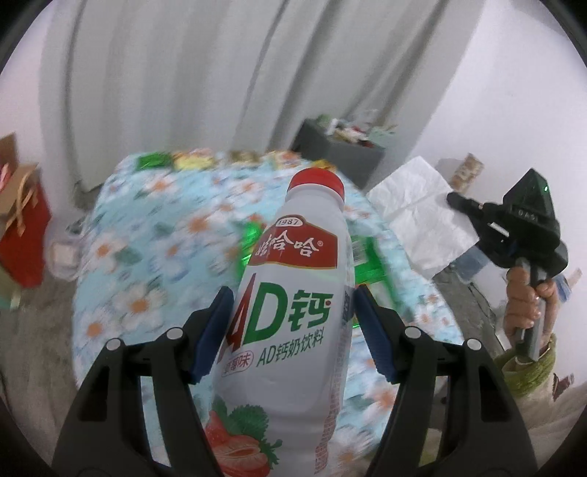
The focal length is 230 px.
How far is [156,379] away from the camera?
48 mm

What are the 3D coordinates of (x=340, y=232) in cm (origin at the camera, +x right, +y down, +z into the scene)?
(2.5, -0.1, 12.0)

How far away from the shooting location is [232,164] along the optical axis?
1.471 ft

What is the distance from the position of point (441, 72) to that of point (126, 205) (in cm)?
184.7

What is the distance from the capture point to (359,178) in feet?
5.12

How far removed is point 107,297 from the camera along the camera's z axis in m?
0.18

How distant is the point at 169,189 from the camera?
33.7cm

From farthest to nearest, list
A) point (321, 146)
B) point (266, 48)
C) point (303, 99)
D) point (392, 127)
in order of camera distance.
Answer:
point (392, 127) > point (321, 146) > point (303, 99) > point (266, 48)

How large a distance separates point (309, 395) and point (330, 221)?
0.285 feet

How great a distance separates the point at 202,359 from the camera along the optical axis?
0.07 meters

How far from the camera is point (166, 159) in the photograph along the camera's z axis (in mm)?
391

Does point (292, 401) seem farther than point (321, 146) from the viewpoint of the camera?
No

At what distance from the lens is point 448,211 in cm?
22.1

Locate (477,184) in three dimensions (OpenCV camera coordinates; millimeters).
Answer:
(1523, -420, 1381)

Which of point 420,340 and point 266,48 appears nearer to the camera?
point 420,340

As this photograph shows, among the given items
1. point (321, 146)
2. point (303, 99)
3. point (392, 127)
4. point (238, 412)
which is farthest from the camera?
point (392, 127)

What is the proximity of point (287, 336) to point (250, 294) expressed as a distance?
0.03 meters

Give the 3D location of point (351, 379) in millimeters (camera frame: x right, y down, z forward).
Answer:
(67, 173, 222)

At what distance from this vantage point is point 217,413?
0.07 meters

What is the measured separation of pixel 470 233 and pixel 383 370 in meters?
0.23

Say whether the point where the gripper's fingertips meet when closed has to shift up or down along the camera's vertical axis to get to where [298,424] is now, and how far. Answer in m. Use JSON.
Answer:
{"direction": "down", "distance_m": 0.034}

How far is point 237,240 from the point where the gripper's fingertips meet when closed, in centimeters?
20.5

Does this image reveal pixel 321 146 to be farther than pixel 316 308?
Yes

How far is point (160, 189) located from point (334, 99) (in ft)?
4.49

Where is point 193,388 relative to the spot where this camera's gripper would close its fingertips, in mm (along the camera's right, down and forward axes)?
(-97, 113, 32)

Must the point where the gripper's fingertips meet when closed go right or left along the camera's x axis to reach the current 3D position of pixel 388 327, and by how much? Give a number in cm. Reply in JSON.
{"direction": "right", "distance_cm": 3.7}

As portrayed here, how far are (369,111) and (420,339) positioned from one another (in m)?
1.63
